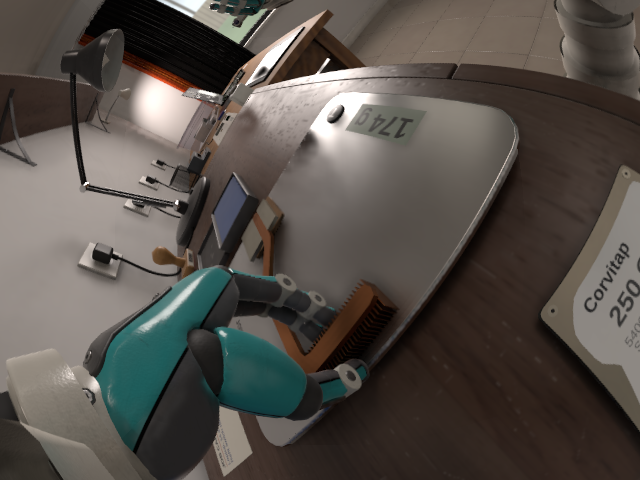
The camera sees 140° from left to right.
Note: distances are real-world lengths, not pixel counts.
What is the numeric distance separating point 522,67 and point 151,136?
240.6 cm

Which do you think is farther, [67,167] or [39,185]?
[67,167]

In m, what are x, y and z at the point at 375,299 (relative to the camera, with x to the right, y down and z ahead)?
(0.021, 0.022, 0.095)

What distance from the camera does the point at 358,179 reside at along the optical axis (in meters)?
0.143

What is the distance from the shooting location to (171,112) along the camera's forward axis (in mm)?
1775

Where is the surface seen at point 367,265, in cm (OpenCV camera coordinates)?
(2.2, 1.2, 11.8)

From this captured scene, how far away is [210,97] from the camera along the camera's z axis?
1.312m

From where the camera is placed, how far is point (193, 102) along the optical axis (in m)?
1.825

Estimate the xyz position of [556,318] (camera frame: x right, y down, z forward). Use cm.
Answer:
(7.8, 2.6, 5.8)

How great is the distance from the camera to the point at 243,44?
71.29 inches

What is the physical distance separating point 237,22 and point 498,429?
0.511 metres

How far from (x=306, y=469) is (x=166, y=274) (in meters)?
0.465

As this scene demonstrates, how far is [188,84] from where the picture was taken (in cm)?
167.3

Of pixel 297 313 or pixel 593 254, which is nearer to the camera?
pixel 593 254

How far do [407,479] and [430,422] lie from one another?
32mm

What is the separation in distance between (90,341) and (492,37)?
1931 mm

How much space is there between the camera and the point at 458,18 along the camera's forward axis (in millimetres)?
1142

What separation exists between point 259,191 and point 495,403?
285 millimetres

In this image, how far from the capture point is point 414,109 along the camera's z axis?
12.6 cm

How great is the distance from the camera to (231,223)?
28.5 centimetres

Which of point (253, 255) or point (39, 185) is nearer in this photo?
point (253, 255)

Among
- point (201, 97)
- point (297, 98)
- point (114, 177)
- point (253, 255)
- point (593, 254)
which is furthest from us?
point (201, 97)

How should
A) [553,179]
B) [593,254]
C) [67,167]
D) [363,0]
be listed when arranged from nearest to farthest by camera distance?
[593,254] < [553,179] < [67,167] < [363,0]
